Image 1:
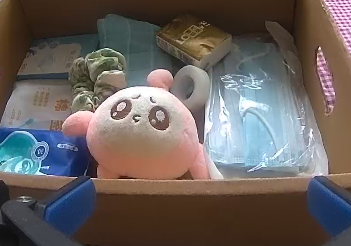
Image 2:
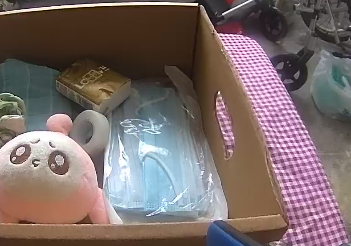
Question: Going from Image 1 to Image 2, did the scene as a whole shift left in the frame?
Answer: yes

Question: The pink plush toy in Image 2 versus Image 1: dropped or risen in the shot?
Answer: dropped

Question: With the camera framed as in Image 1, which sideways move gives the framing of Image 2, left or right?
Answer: right

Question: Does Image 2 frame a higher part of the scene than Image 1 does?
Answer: yes

